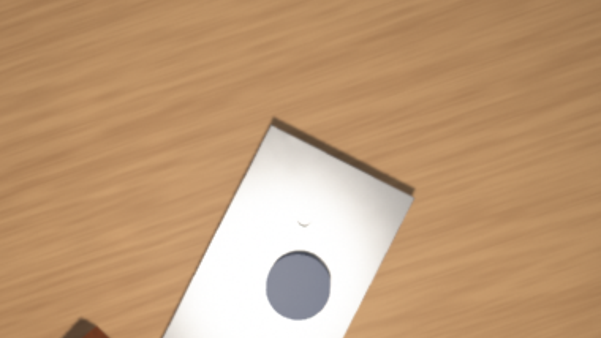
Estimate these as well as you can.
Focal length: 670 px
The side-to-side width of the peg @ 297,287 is 0.048 meters.
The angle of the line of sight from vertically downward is 1 deg.
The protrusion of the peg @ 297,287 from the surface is 0.013 meters.
